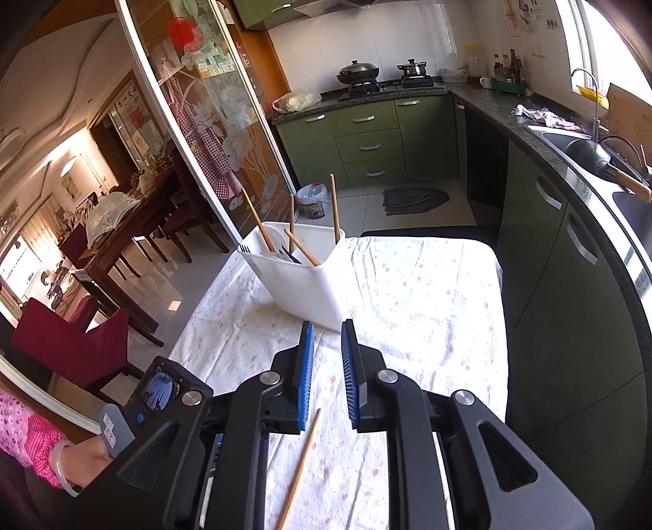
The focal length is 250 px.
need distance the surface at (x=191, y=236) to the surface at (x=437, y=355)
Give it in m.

2.75m.

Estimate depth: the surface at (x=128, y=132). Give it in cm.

240cm.

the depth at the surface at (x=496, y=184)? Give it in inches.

33in.

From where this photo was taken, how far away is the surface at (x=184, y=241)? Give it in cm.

244cm.

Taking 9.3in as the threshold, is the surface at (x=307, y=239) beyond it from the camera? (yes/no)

Yes.

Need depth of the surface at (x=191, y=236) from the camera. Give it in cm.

248cm.

